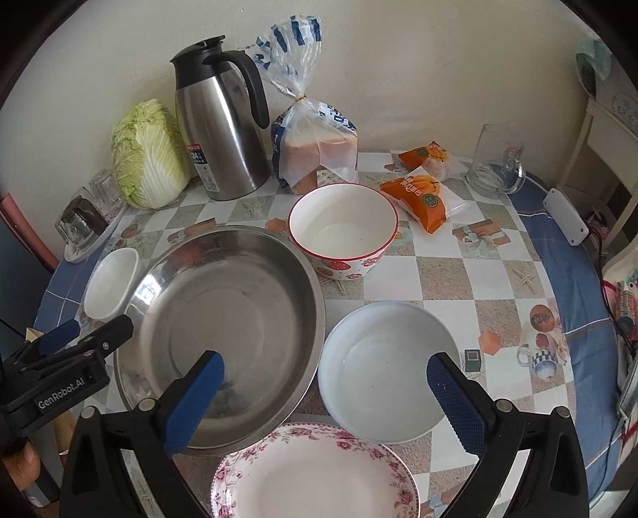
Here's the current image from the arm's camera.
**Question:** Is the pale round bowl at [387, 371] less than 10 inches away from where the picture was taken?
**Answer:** Yes

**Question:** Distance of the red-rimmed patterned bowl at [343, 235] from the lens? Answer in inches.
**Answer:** 11.9

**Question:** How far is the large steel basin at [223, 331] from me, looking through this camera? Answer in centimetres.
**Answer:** 22.5

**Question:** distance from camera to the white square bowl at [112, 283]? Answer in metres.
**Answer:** 0.272

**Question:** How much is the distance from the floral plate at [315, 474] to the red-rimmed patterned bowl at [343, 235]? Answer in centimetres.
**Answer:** 26.7

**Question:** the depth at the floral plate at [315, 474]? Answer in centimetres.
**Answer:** 16.6

